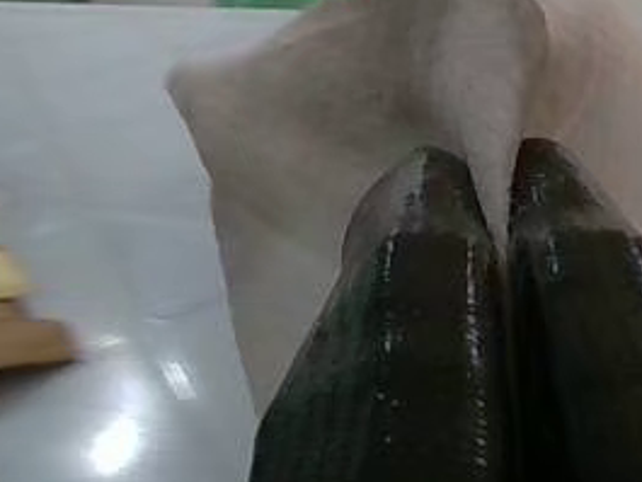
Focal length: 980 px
**Question:** what depth is the spot at (623, 347) at
A: 12.8cm B: 25.4cm C: 6.5cm
**Answer:** C

**Question:** What depth would a depth sensor at the camera report for the spot at (526, 76)?
A: 9.6cm B: 6.1cm
**Answer:** A

**Question:** Is the spot at (316, 49) in front of the spot at (543, 328), as seen from the camera?
A: No B: Yes
**Answer:** A

